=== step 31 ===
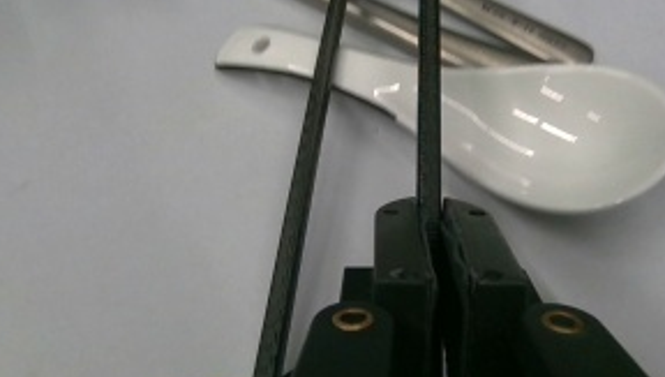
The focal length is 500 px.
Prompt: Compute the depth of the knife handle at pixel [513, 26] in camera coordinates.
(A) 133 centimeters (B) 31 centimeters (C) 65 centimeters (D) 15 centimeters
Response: (D) 15 centimeters

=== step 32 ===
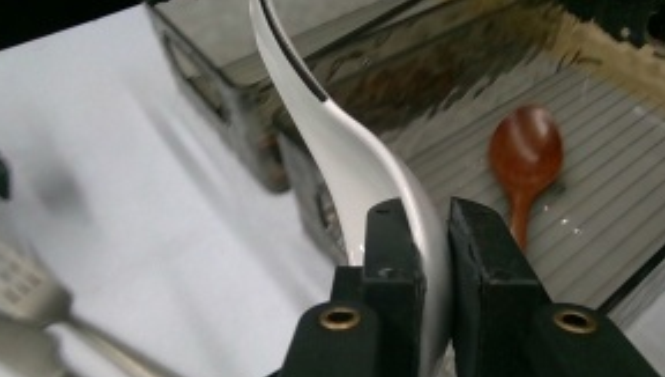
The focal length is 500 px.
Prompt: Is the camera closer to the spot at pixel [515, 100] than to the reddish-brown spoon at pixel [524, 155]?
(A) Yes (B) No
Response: (B) No

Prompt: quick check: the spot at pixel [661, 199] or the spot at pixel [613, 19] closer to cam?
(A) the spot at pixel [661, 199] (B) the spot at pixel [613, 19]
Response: (A) the spot at pixel [661, 199]

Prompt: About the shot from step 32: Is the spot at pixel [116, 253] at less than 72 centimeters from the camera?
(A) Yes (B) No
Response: (A) Yes

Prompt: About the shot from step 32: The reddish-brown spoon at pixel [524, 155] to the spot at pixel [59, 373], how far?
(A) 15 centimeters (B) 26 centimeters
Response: (B) 26 centimeters

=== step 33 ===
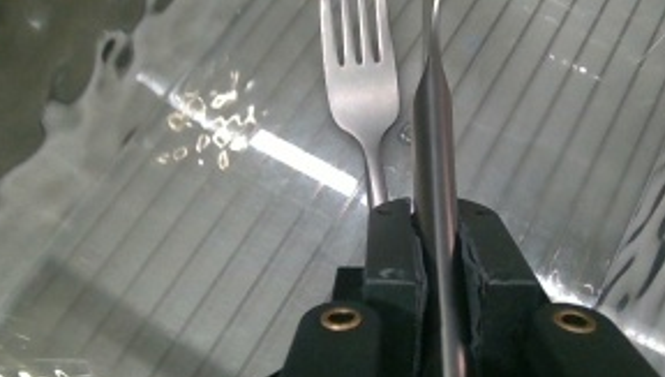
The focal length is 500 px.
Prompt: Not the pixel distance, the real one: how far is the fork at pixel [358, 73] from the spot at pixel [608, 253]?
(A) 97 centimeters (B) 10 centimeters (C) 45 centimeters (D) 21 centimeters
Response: (B) 10 centimeters

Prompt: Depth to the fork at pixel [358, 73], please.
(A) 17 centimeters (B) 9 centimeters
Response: (A) 17 centimeters

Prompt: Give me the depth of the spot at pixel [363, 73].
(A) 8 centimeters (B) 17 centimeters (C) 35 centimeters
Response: (B) 17 centimeters

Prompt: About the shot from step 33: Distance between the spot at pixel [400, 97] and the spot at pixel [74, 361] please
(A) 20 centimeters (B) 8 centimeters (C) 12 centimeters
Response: (C) 12 centimeters

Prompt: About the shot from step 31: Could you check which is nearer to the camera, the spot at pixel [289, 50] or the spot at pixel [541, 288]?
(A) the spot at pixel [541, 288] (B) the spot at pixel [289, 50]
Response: (A) the spot at pixel [541, 288]

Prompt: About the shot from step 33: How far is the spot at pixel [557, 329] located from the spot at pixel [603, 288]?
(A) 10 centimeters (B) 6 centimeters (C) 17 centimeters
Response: (A) 10 centimeters

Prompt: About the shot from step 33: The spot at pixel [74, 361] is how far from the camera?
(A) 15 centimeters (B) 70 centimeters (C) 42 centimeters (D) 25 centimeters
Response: (A) 15 centimeters

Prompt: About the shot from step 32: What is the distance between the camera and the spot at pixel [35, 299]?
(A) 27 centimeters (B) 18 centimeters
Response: (A) 27 centimeters

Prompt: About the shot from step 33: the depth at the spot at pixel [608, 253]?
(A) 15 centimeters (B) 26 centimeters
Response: (A) 15 centimeters

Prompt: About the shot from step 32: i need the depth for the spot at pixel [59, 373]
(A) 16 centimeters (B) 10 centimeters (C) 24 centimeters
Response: (C) 24 centimeters

